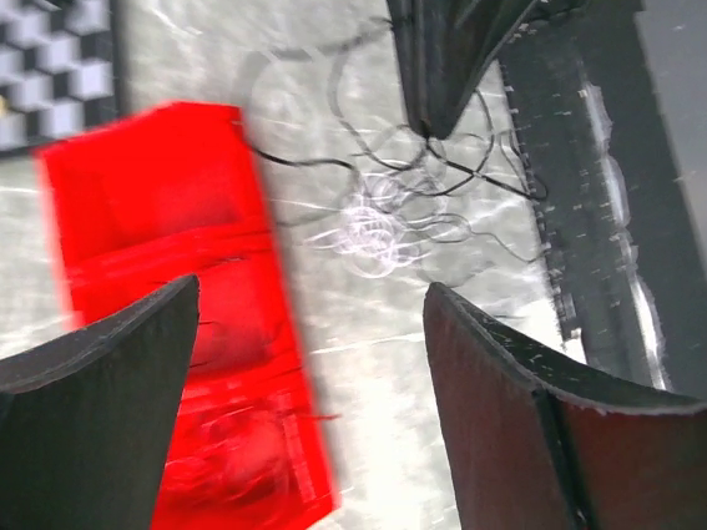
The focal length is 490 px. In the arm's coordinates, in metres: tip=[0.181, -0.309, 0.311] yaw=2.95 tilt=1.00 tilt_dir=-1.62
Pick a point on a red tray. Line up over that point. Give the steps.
Red tray: pixel (155, 193)
Spot straight below the gripper: (398, 289)
Error right in the picture ≈ -0.242 m
Error up in the picture ≈ 0.092 m
Picture right, in the arm's axes = (cos(yaw), sin(yaw)) = (cos(2.95), sin(2.95)) = (-0.982, 0.190)
Picture up, in the arm's axes = (-sin(yaw), cos(yaw)) = (-0.190, -0.982)
Move = error right × picture right + error up × picture up = -0.242 × (-0.982, 0.190) + 0.092 × (-0.190, -0.982) = (0.220, -0.136) m
Goal = tip + move = (0.181, -0.309) + (0.220, -0.136) = (0.401, -0.445) m
Distance to move = √(0.220² + (-0.136)²) = 0.259 m
Already lined up (within 0.02 m)? 0.259 ≥ 0.02, so no
